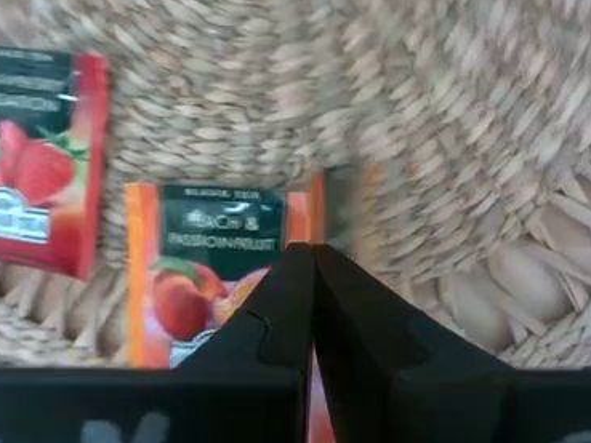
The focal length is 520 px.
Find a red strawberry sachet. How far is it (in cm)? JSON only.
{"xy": [20, 98], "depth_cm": 17.0}
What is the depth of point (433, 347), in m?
0.06
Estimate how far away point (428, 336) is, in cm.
6.6
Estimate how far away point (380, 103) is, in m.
0.16
